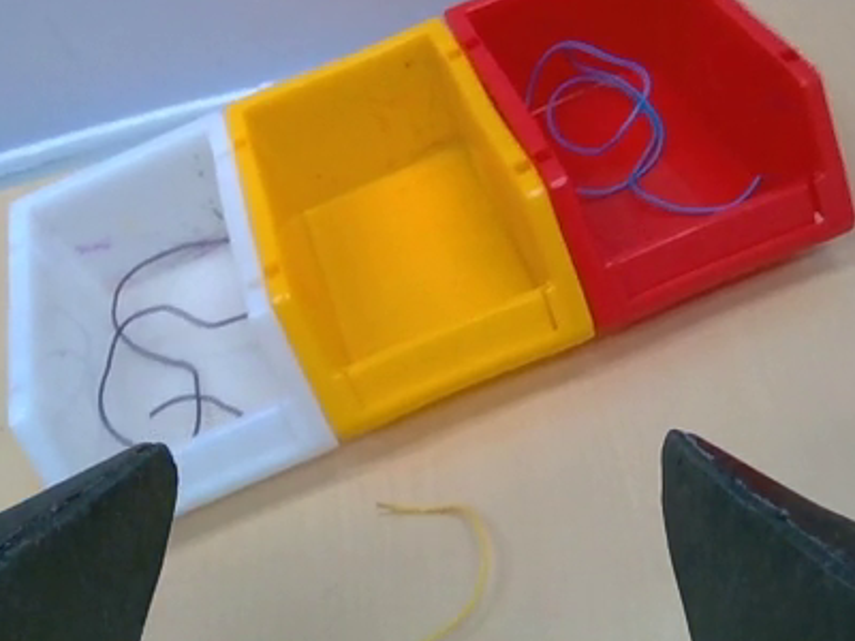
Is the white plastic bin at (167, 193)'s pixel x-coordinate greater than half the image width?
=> No
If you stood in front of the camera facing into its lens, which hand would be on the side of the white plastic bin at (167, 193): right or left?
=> Right
